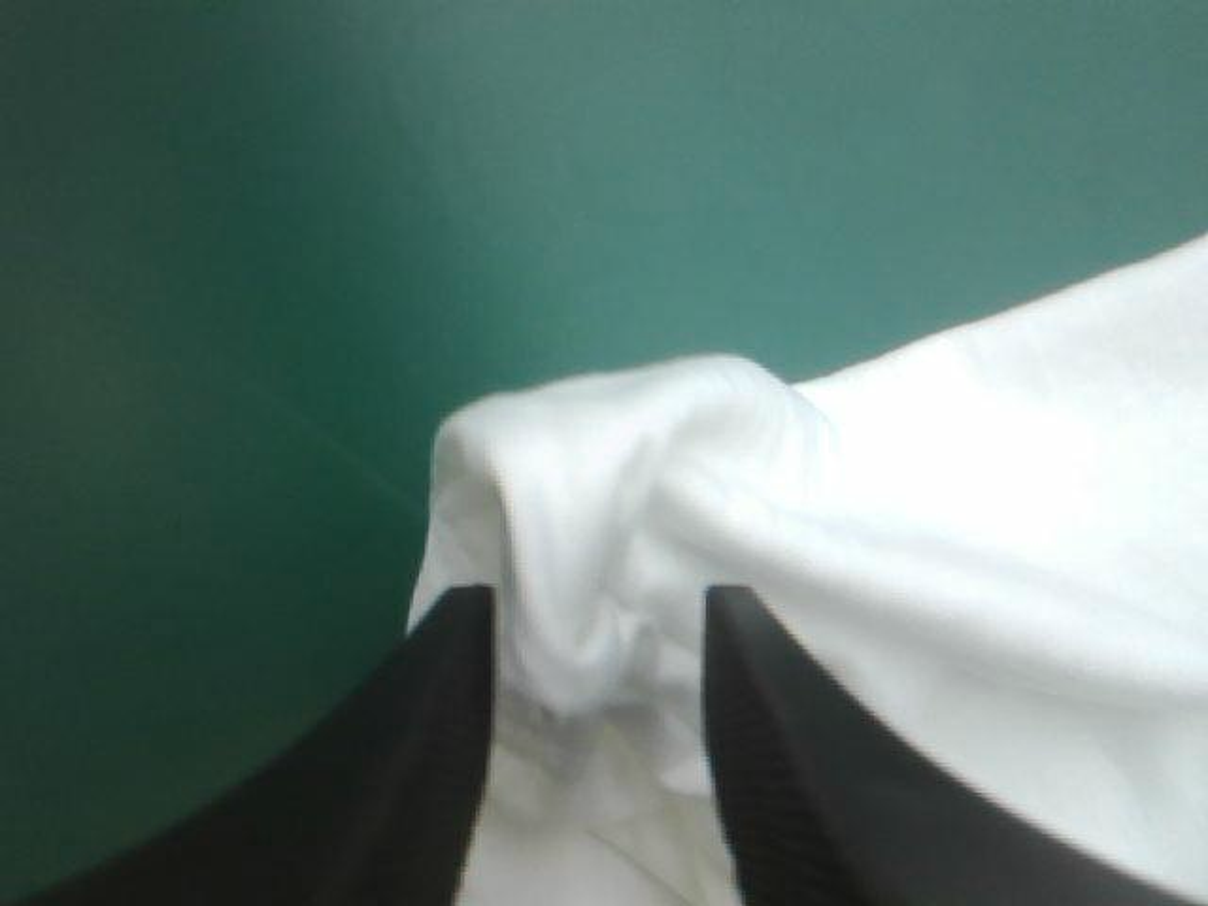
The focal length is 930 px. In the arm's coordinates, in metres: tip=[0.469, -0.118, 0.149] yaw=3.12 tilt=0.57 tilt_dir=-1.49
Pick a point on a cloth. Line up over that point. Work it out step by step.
Cloth: pixel (967, 514)
Spot straight below the gripper: (624, 637)
Offset right in the picture ≈ 0.064 m
Offset up in the picture ≈ 0.020 m
Picture right, in the arm's axes = (cos(yaw), sin(yaw)) = (cos(3.12), sin(3.12)) = (-1.000, 0.022)
Picture up, in the arm's axes = (-sin(yaw), cos(yaw)) = (-0.022, -1.000)
Move = offset right × picture right + offset up × picture up = 0.064 × (-1.000, 0.022) + 0.020 × (-0.022, -1.000) = (-0.064, -0.019) m
New position = tip + move = (0.469, -0.118) + (-0.064, -0.019) = (0.405, -0.137) m
Distance to move = √((-0.064)² + (-0.019)²) = 0.067 m
Lined up before the move (within 0.02 m)? 0.067 ≥ 0.02, so no
